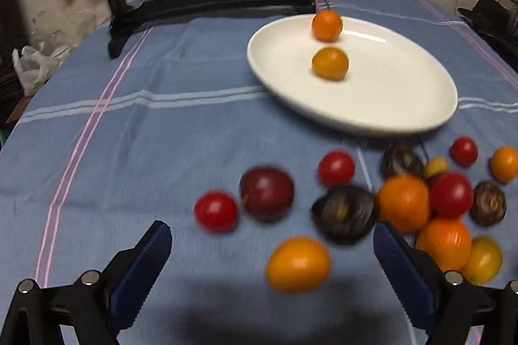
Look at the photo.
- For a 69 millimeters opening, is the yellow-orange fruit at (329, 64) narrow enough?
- Yes
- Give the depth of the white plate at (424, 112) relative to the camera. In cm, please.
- Approximately 25.6 centimeters
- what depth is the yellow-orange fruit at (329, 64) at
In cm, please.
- Approximately 26.3 centimeters
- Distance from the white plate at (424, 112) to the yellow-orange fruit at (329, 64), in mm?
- Approximately 121 millimeters
